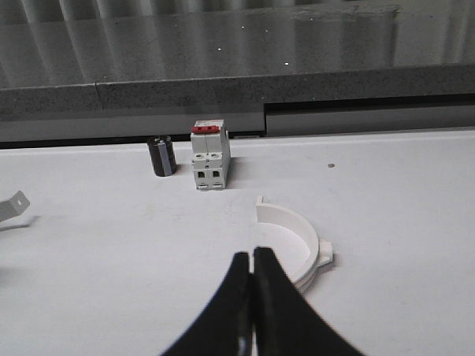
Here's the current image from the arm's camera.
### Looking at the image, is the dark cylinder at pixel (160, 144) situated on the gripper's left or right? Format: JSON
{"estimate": "left"}

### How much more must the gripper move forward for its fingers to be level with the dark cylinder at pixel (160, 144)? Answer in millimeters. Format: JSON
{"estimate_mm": 366}

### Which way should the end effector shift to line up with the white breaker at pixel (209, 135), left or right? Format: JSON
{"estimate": "left"}

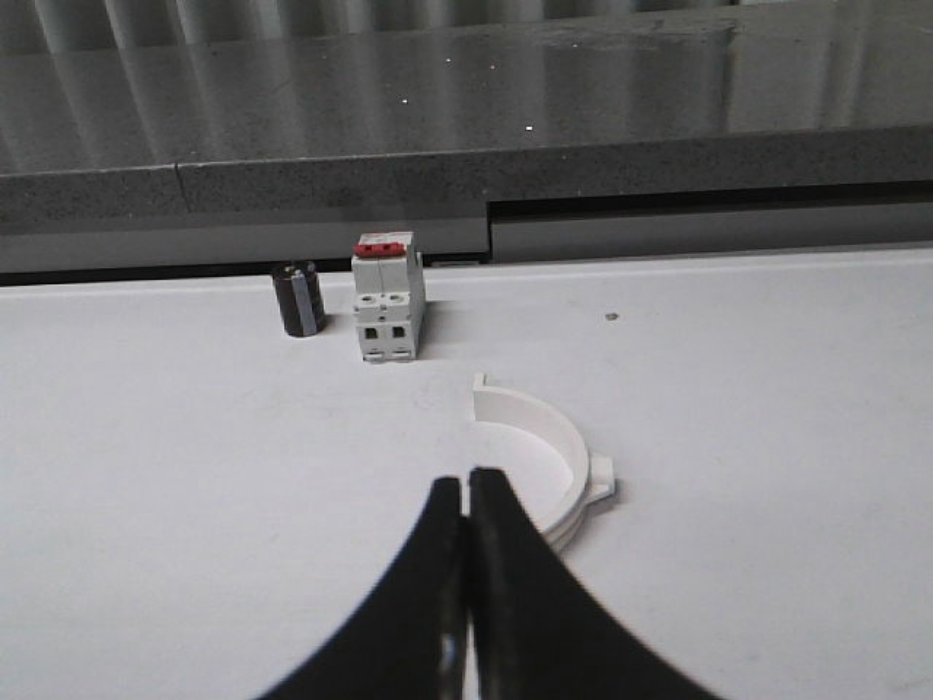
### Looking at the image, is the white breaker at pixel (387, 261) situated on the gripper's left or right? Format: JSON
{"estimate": "left"}

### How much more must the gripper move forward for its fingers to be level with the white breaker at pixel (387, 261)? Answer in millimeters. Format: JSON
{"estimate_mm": 335}

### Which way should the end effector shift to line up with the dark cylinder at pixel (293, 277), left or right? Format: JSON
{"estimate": "left"}

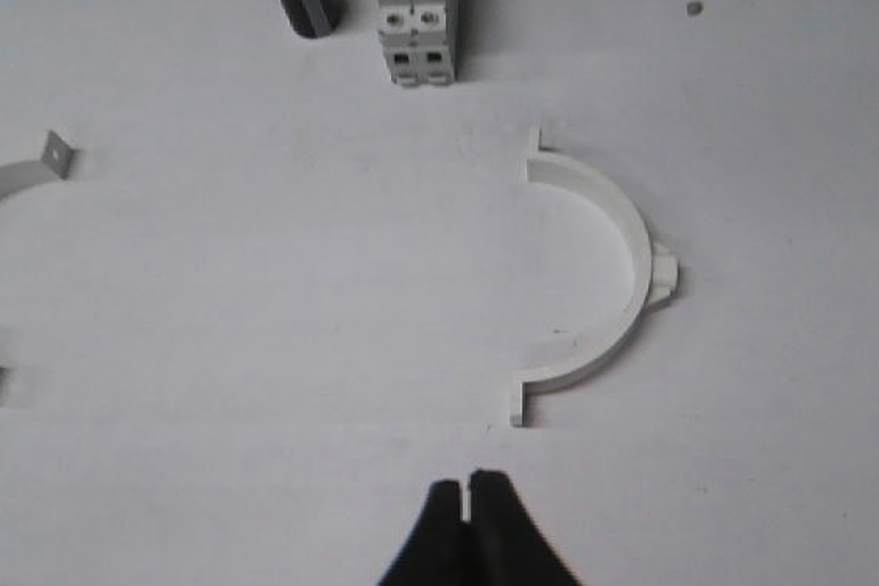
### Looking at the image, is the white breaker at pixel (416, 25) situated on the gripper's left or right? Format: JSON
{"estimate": "left"}

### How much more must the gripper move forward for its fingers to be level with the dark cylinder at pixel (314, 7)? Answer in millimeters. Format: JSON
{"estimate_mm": 363}

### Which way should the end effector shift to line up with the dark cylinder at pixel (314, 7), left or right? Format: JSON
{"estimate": "left"}

